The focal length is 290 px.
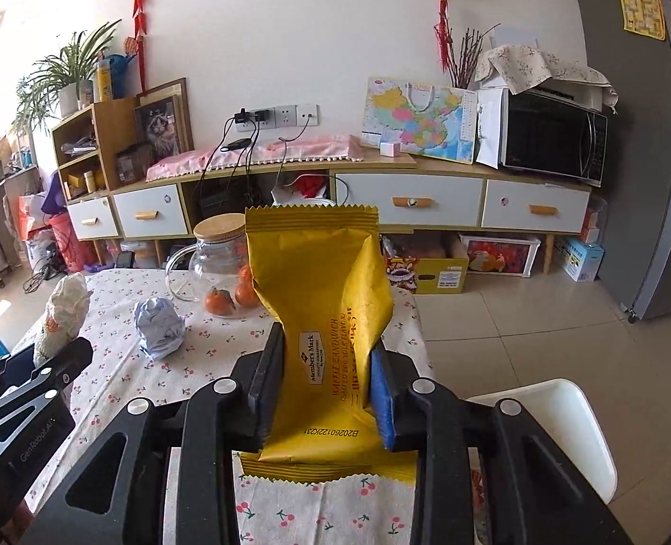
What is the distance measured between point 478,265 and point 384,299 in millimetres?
1048

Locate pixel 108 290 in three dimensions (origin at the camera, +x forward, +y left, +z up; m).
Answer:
(0.469, 0.465, -0.044)

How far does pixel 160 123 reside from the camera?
40.29 inches

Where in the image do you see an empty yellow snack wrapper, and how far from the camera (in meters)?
(322, 292), 0.120 meters

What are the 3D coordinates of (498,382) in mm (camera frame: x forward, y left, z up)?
(626, -415, -285)

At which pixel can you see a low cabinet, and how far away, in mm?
[374,197], 882 mm

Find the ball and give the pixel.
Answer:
(160, 327)

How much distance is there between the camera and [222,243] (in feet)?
1.239

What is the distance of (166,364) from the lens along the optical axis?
33.0cm

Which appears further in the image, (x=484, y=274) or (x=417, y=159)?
(x=484, y=274)

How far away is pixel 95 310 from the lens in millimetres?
407

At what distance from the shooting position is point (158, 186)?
906 millimetres

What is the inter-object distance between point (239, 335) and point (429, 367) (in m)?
0.251

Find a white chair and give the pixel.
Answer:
(559,425)

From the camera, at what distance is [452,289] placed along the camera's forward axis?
0.932 meters

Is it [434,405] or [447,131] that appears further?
[447,131]

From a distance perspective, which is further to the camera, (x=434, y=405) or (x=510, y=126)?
(x=510, y=126)

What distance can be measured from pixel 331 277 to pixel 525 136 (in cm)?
89.9

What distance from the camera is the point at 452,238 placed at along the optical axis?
3.432 feet

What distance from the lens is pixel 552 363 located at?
2.085 ft

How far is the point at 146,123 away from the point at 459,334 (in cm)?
152.2

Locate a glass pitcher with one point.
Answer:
(212, 273)
